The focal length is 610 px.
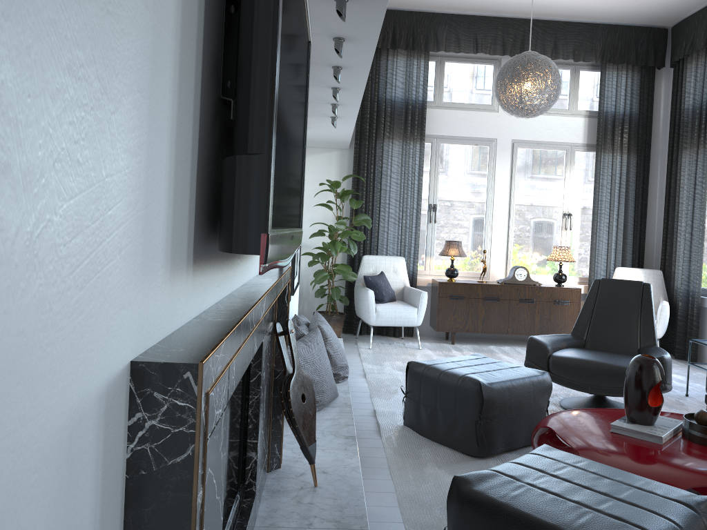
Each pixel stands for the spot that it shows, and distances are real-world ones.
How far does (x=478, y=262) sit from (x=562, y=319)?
1.01 metres

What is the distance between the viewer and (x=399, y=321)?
18.2 ft

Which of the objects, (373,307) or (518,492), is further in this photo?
(373,307)

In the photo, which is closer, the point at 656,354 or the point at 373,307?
the point at 656,354

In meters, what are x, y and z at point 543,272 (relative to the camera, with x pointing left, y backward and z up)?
(-2.00, -6.43, -0.34)

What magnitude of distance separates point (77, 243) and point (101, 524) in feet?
0.97

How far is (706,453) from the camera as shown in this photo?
7.51ft

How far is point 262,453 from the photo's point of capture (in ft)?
6.64

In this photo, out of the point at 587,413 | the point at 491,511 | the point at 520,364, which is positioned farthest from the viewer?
the point at 520,364

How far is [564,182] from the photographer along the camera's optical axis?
21.0 feet

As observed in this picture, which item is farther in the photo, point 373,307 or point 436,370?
point 373,307

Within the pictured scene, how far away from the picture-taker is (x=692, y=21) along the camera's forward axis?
5.83m

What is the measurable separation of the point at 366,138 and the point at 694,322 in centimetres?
353

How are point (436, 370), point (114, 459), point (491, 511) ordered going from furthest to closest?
point (436, 370)
point (491, 511)
point (114, 459)

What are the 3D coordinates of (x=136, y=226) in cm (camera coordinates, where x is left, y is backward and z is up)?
(24, -67, 2)

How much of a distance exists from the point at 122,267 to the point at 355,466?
1.96 m

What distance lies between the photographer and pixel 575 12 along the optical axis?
601cm

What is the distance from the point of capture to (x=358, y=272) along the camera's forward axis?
6.01 meters

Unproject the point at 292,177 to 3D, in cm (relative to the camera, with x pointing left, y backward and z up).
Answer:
(15, -151, 15)

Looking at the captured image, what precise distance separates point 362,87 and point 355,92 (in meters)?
0.14

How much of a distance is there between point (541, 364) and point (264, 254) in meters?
3.26

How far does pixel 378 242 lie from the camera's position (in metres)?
6.21

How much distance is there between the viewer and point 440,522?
227cm
